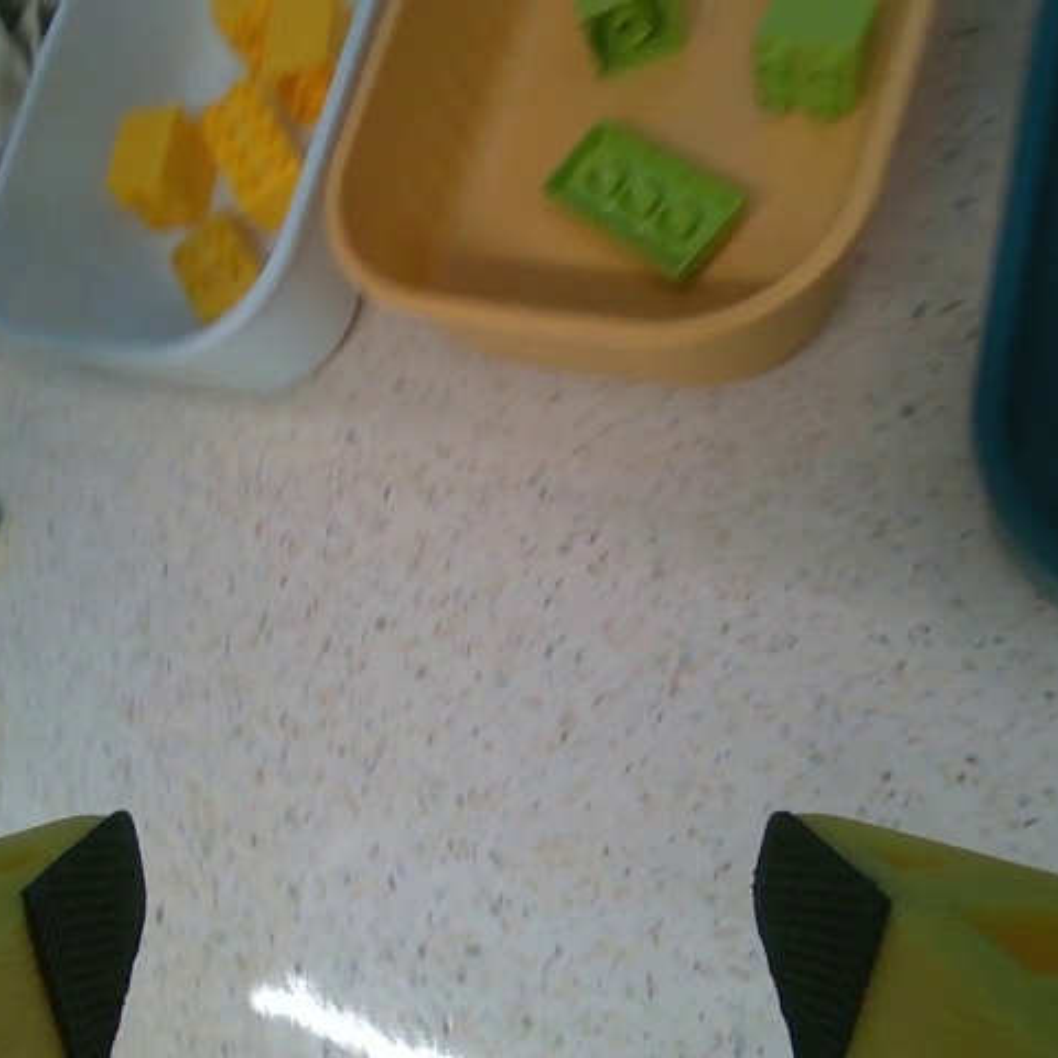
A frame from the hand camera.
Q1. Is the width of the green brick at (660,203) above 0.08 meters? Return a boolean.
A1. false

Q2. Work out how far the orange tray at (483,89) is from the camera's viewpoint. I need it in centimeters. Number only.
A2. 33.0

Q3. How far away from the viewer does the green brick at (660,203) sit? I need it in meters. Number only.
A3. 0.287

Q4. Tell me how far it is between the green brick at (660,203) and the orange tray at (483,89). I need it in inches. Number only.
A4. 3.7

